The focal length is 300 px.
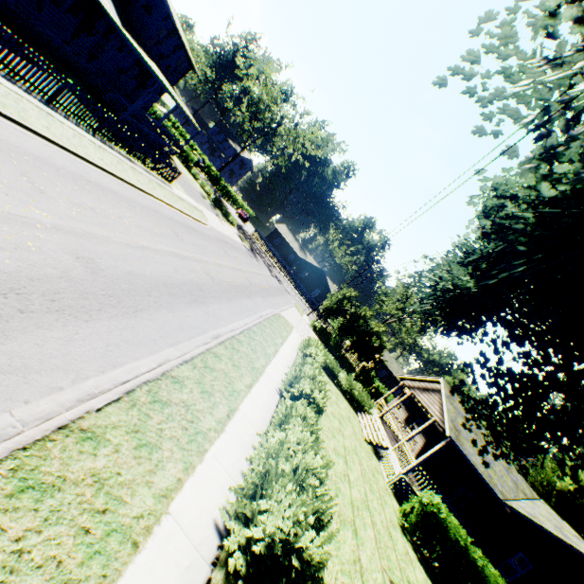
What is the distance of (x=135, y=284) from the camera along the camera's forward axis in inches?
345

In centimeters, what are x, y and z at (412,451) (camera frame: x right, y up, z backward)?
(1045, -1386, -2600)

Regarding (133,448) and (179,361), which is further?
(179,361)

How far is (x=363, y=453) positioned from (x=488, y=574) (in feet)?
22.8

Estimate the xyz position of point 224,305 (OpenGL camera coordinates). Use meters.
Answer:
(-3.19, -0.65, -14.41)

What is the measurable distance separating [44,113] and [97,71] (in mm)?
16944

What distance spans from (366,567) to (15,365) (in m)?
10.4

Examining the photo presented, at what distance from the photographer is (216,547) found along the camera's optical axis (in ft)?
16.2

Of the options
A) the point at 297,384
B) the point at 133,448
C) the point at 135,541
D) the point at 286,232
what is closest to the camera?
the point at 135,541

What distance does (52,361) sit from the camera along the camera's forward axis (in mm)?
4917

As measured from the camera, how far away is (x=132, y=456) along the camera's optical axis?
480cm

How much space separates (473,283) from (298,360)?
11256mm

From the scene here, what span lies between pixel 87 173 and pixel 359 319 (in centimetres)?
3170

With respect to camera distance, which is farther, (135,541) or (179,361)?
(179,361)

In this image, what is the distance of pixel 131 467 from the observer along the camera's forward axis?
4.65 m

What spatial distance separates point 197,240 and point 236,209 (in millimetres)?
51986

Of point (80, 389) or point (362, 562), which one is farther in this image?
point (362, 562)

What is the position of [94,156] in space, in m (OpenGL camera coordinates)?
(-8.27, 5.64, -12.85)

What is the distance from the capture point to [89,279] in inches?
281

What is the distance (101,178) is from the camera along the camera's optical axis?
1222 centimetres

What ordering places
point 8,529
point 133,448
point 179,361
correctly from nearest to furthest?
point 8,529
point 133,448
point 179,361

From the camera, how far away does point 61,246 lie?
279 inches

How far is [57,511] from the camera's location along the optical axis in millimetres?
3509
